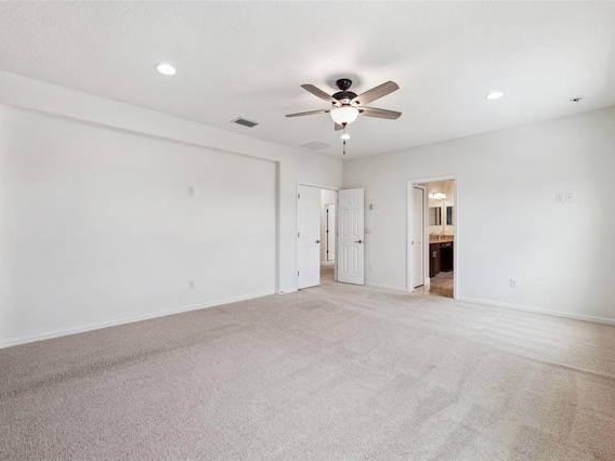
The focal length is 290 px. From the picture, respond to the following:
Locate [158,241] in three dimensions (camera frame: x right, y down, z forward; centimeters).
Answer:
(-207, 16, 409)

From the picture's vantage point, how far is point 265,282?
212 inches

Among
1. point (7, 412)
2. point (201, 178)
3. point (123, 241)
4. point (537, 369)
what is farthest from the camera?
point (201, 178)

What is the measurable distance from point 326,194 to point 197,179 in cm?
579

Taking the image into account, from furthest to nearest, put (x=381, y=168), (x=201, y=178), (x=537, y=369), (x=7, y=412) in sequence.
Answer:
(x=381, y=168) → (x=201, y=178) → (x=537, y=369) → (x=7, y=412)

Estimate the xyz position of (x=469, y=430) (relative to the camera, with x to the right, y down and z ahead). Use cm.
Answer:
(98, 122, 179)

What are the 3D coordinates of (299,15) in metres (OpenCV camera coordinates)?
(-0.06, -1.54, 2.11)

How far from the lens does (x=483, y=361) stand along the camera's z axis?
269 centimetres

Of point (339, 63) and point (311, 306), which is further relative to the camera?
point (311, 306)

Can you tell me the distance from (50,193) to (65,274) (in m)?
0.93

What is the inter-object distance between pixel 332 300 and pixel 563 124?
412 cm

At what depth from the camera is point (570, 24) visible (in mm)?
2156

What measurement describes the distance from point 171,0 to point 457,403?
3393mm

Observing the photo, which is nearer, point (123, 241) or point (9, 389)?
point (9, 389)

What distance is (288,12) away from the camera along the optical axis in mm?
2077

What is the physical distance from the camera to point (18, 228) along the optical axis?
10.2 feet

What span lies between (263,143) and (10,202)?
3.36 meters

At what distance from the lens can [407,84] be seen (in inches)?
122

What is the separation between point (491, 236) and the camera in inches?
181

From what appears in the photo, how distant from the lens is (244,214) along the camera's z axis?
16.6 feet

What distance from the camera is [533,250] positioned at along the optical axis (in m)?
4.21

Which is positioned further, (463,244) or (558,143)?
(463,244)

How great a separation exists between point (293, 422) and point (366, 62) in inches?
115
